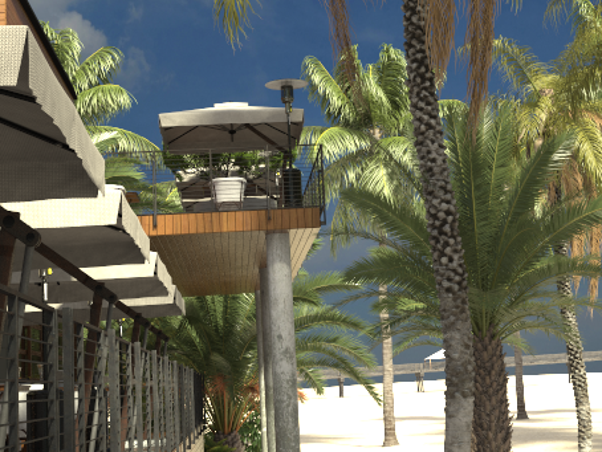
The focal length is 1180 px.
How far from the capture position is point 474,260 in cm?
1611

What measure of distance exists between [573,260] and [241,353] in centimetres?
1604

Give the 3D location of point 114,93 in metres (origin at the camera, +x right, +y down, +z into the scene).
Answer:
(-6.37, -4.58, 40.88)

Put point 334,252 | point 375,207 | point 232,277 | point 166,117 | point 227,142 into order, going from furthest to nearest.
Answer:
1. point 334,252
2. point 232,277
3. point 227,142
4. point 166,117
5. point 375,207

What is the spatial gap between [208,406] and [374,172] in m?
16.0

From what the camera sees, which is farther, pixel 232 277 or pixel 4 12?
pixel 232 277

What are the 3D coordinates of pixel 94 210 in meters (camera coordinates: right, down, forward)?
(-1.26, -0.10, 7.35)

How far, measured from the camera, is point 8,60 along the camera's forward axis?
13.2 ft

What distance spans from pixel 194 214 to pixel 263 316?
6.09 m

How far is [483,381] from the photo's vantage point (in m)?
16.3

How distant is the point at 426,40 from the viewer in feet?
46.6

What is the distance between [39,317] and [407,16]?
21.0ft

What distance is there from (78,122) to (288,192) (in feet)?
43.8

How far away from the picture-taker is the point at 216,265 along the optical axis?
74.8ft

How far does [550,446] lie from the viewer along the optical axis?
3887cm

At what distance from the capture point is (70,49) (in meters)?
44.2

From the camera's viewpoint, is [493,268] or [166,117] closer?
[493,268]

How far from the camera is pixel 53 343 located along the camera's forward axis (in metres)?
4.86

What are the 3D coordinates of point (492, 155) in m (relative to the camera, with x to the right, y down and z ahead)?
(2.74, -1.00, 16.64)

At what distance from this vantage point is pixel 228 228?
59.3 ft

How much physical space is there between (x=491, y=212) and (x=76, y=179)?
11.3 metres

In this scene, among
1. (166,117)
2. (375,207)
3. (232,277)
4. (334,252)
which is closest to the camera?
(375,207)
